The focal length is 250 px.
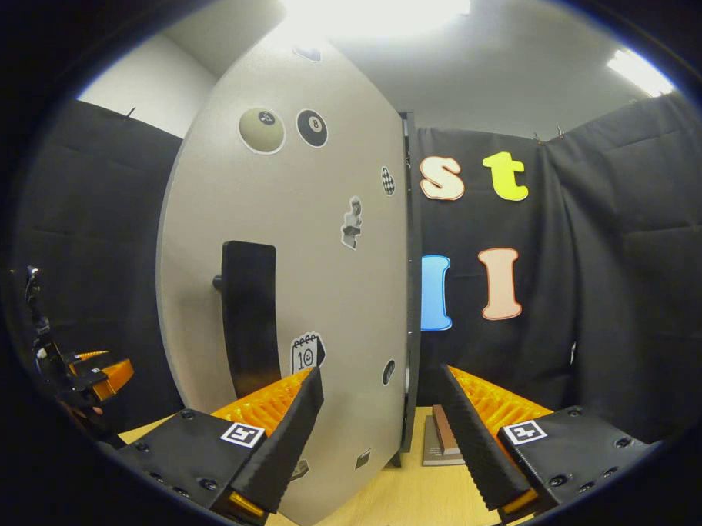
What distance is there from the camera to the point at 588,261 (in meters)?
0.58

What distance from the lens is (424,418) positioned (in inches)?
25.02

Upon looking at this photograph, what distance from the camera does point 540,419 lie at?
54mm

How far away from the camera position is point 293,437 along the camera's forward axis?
8.1cm

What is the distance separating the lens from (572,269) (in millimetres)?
644

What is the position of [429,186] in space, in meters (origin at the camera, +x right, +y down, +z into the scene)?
(0.304, -0.348, 0.894)

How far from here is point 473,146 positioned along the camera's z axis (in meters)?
0.90

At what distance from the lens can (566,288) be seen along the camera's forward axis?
65.2 cm

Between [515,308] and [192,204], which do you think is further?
[515,308]

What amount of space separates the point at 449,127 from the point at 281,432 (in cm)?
133.6

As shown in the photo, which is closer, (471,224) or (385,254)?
(385,254)

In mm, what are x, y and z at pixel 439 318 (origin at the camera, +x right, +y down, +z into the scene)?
(308, 222, 794)

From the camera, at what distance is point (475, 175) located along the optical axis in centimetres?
86.8

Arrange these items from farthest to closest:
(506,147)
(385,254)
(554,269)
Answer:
(506,147) → (554,269) → (385,254)

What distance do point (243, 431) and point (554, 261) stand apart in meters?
1.04

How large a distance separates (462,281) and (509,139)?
0.85 m

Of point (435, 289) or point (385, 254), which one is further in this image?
point (435, 289)

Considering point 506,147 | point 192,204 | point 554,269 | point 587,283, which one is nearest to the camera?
point 192,204

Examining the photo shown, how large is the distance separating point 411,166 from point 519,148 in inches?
35.58

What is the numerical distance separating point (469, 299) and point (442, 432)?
1.715 feet

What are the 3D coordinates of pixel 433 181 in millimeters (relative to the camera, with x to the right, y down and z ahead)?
(325, -374, 895)

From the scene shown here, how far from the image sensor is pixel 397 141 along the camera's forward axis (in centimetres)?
38.6

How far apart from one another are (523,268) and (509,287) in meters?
0.10
